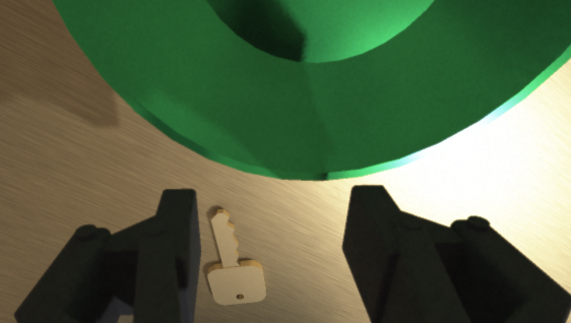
Give me the direct distance from the spot at [304, 60] to the key located at [232, 271]. I need it in centimetres.
It's about 9.9 cm.

The spot at [304, 60] is less than 9 cm from camera, true? (Y/N)
N.

I'd like the distance from the camera to the spot at [13, 136]. I need it in centimetres.
The spot at [13, 136] sits about 12.7 cm away.

Give me the range from the camera to the key located at [232, 271]. I need it in centimetres.
Close to 16.8 cm.

Say which is nearer to the lens: the spot at [180, 64] or the spot at [422, 177].
The spot at [180, 64].

Say whether the spot at [229, 191] is located less than 9 cm from the camera that shot this. (Y/N)
N.

Give an estimate of the distance between the spot at [12, 231] and the spot at [229, 191]. I need it in centimetres.
Roughly 9.8 cm.

Can you tell how far the spot at [12, 231] is from the camera, in centimetres?
14.8 cm from the camera.

